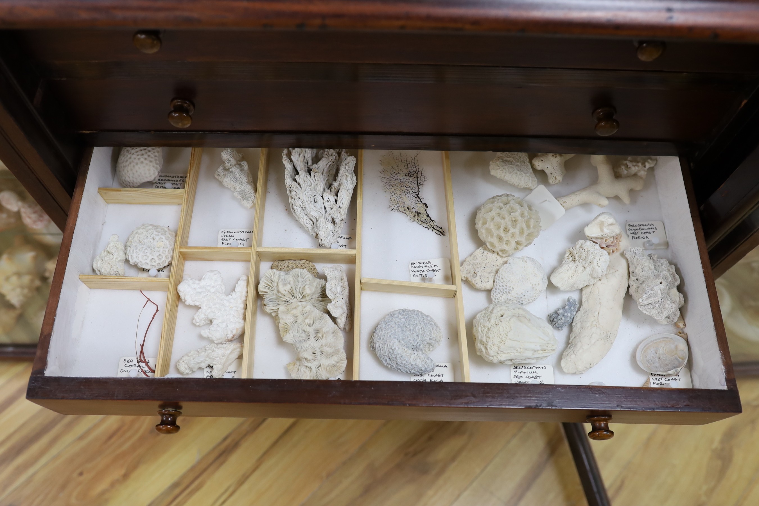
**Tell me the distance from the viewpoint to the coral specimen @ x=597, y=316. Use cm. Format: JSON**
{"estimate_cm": 65.8}

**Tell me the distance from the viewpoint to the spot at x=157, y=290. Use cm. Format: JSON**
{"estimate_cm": 68.6}

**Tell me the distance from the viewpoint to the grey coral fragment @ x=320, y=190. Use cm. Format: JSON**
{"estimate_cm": 68.5}

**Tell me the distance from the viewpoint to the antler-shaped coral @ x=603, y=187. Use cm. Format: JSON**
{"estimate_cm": 70.3}

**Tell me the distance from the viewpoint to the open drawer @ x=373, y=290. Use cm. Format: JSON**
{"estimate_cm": 68.3}

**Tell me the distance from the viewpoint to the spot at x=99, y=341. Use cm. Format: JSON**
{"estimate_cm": 65.7}

